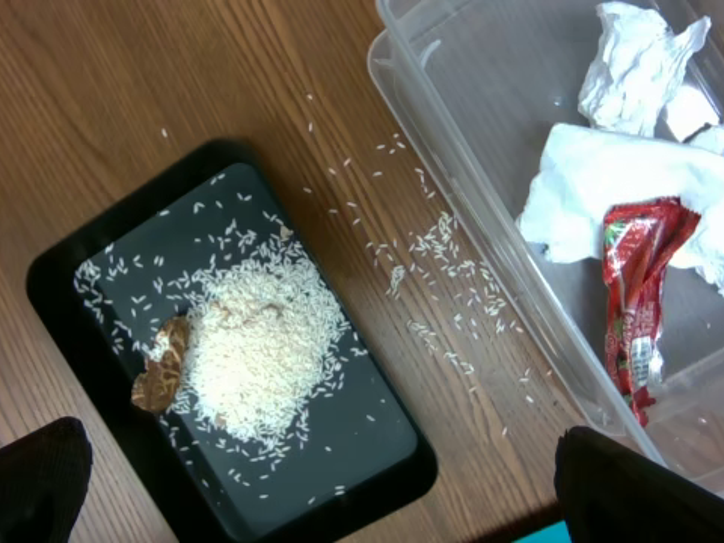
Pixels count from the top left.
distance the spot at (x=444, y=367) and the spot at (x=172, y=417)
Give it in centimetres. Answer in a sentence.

As the crow flies, the spot at (x=444, y=367) to the spot at (x=172, y=417) is 21 centimetres.

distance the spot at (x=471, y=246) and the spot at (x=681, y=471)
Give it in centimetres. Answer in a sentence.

As the crow flies, the spot at (x=471, y=246) to the spot at (x=681, y=471) is 18 centimetres.

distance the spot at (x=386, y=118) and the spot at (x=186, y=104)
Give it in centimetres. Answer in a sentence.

As the crow flies, the spot at (x=386, y=118) to the spot at (x=186, y=104) is 15 centimetres.

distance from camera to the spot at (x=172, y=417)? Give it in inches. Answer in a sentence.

In this image, the depth of the spot at (x=172, y=417) is roughly 14 inches.

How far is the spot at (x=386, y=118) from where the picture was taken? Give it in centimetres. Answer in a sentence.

The z-distance from the camera to the spot at (x=386, y=118) is 34 centimetres.

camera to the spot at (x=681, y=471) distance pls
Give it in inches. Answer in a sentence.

Measured from the camera, the spot at (x=681, y=471) is 11 inches away.

